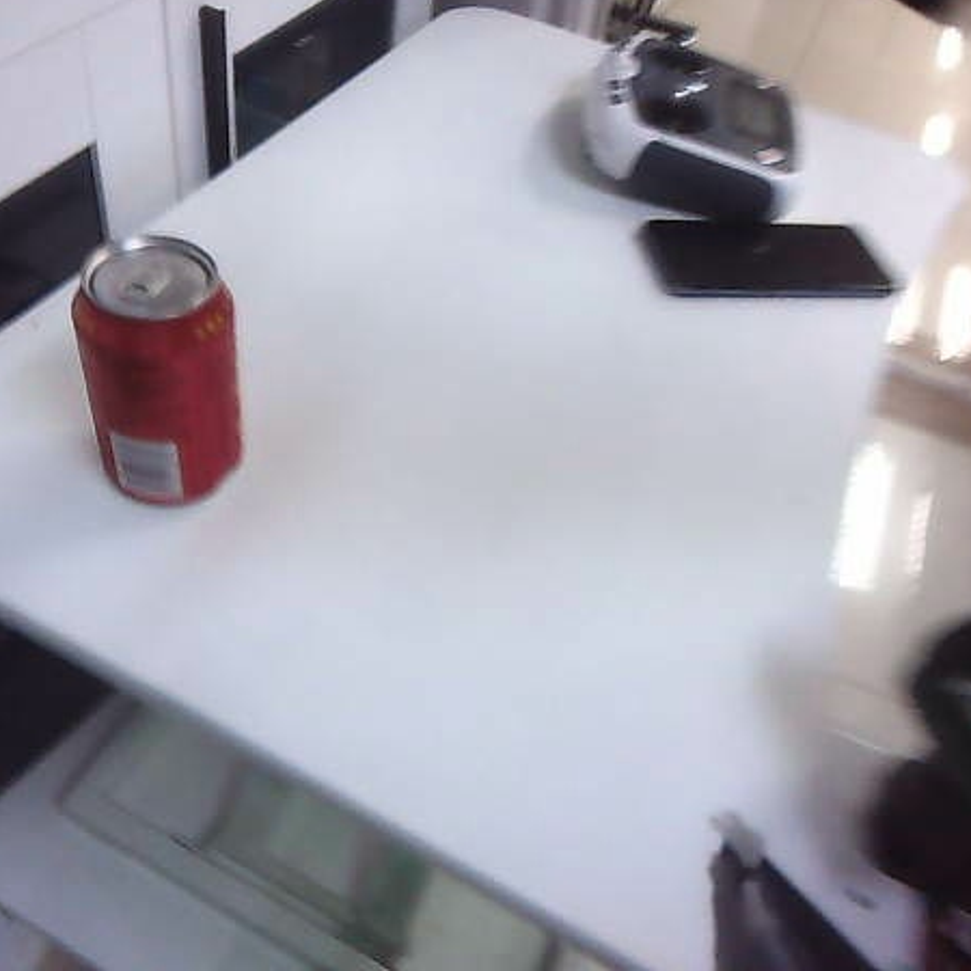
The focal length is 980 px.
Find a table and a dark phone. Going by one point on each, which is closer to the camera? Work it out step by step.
Table: at (536, 518), depth ≈ 47.5 cm
Dark phone: at (767, 257), depth ≈ 63.6 cm
Depths: 47.5 < 63.6
Closer to the camera: table
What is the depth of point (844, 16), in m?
2.88
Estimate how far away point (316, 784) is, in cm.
37.7
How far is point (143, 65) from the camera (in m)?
0.60
